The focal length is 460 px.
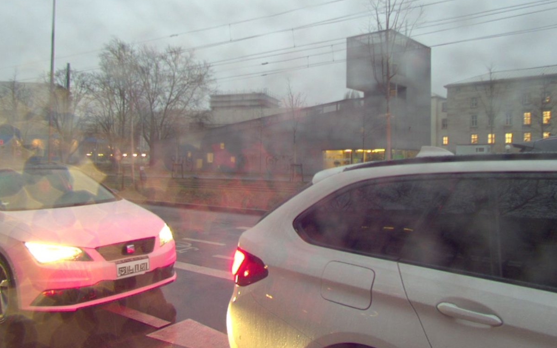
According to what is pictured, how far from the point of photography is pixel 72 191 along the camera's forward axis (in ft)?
20.1

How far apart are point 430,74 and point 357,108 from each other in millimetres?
10636

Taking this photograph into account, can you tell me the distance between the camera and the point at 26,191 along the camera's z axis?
6552mm

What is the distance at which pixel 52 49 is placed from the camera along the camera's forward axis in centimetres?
1881

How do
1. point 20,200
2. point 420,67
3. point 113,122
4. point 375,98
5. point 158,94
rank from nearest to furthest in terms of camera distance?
point 20,200, point 375,98, point 420,67, point 113,122, point 158,94

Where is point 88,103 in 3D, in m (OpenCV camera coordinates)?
(-31.03, -11.25, 73.19)

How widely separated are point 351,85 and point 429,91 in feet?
32.9

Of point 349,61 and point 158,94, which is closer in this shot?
point 349,61

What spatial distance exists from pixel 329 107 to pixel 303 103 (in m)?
21.3

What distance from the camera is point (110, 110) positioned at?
69.3 metres

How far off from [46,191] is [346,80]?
4157cm

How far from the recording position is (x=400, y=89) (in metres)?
45.5

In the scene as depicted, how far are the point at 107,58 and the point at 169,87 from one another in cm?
1365

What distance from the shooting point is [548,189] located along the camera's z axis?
1809mm

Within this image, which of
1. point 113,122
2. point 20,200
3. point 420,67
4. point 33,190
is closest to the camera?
point 33,190

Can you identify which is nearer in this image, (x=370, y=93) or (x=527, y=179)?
(x=527, y=179)

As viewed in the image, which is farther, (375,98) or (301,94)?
(375,98)

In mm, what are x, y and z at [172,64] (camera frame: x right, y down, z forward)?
(-18235, -18407, 77688)

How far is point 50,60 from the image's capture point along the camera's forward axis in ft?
61.8

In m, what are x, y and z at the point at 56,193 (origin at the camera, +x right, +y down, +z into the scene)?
(-2.95, 0.25, 6.01)

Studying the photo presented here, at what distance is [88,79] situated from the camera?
240 feet

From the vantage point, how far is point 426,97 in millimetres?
48922

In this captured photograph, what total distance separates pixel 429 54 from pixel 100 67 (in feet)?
143
